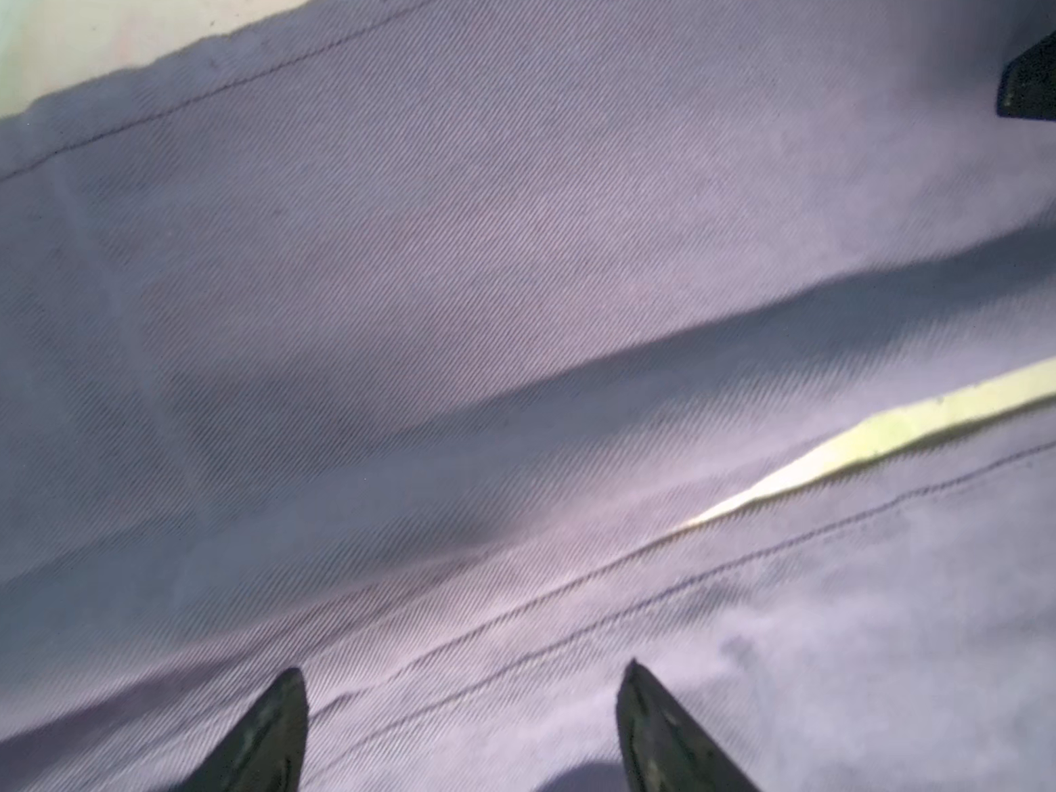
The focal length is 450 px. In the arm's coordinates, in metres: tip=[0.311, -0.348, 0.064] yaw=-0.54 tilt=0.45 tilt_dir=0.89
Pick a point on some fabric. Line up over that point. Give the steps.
Fabric: pixel (317, 336)
Spot straight below the gripper: (447, 585)
Offset right in the image ≈ -0.039 m
Offset up in the image ≈ 0.073 m
Image right, in the arm's axes = (cos(yaw), sin(yaw)) = (cos(-0.54), sin(-0.54)) = (0.858, -0.514)
Image up, in the arm's axes = (-sin(yaw), cos(yaw)) = (0.514, 0.858)
Move = offset right × image right + offset up × image up = -0.039 × (0.858, -0.514) + 0.073 × (0.514, 0.858) = (0.004, 0.083) m
Target = tip + move = (0.311, -0.348) + (0.004, 0.083) = (0.315, -0.265) m
Length of the move = √(0.004² + 0.083²) = 0.083 m
Lined up before the move (within 0.02 m)? 0.083 ≥ 0.02, so no
